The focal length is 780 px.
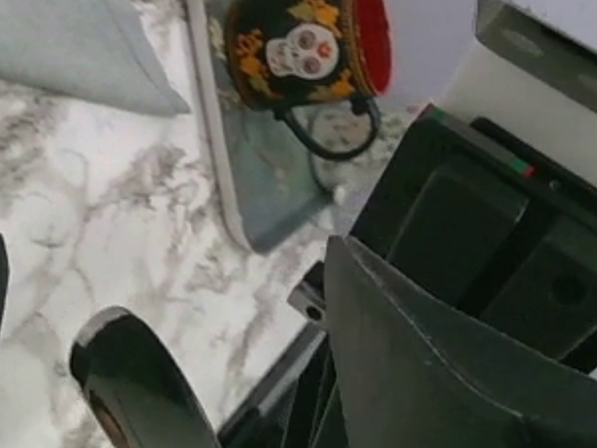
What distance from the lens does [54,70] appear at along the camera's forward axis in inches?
16.97

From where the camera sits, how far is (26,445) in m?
0.399

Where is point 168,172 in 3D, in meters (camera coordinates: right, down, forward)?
(-0.093, -0.037, 0.549)

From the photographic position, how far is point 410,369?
3.78 inches

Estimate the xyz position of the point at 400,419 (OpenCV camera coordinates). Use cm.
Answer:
(1.2, 2.4, 10.1)

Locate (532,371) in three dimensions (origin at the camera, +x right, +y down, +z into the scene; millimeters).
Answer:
(25, 16, 89)

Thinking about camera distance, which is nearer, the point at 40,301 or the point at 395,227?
the point at 395,227

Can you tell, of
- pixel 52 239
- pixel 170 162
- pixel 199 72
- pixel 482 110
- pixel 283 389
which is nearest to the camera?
pixel 482 110

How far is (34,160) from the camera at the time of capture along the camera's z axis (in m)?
0.415

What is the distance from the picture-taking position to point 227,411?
24.14 inches

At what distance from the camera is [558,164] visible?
0.196 m

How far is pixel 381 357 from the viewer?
111 millimetres

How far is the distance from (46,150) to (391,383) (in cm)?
36.0

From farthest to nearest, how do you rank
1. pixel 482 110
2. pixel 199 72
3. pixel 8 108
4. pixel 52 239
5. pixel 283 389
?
pixel 283 389 → pixel 199 72 → pixel 52 239 → pixel 8 108 → pixel 482 110

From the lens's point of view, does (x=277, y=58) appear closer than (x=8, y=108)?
No

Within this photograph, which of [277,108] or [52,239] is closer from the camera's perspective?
[52,239]

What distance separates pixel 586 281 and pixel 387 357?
90 mm

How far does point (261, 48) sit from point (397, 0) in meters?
0.268

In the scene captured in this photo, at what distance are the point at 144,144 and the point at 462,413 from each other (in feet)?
1.527

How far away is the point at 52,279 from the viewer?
0.424 m

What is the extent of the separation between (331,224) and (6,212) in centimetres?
51.8

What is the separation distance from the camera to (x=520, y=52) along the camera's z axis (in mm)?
176

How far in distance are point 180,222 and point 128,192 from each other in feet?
0.223
